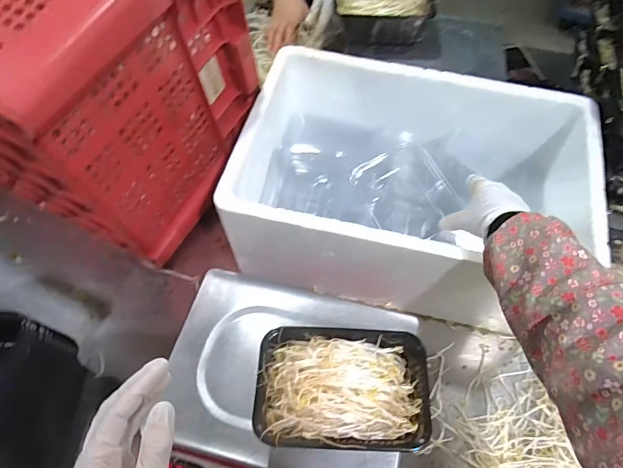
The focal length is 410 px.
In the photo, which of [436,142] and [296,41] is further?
[296,41]

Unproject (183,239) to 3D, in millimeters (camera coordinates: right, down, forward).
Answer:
(-213, 11, 704)

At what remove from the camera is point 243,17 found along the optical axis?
57.9 cm

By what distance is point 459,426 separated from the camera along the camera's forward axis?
551 millimetres

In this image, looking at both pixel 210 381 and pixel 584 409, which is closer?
pixel 584 409

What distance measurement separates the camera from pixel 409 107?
671 millimetres

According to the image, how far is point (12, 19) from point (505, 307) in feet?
1.827

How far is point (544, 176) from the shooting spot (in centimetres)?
66.4

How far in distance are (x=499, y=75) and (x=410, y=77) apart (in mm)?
226

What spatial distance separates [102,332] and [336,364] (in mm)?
404

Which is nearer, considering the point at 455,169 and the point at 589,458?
the point at 589,458

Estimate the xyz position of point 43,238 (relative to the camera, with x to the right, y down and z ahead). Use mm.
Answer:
(-459, 9, 730)

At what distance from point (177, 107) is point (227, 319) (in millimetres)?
293

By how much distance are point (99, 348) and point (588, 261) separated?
2.094 ft

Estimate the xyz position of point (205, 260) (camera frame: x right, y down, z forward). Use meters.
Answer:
(-0.175, 0.046, 0.695)

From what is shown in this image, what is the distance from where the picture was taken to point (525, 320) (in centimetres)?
36.9

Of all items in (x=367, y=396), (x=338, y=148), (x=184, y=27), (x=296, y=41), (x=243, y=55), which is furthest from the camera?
(x=296, y=41)

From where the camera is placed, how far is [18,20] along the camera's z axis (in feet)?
1.394

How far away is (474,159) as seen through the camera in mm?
688

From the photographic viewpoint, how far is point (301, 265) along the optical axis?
2.017 ft

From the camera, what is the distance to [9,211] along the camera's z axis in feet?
2.472

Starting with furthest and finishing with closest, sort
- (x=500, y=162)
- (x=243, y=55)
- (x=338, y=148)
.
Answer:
(x=338, y=148) → (x=500, y=162) → (x=243, y=55)

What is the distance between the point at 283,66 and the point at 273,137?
102mm
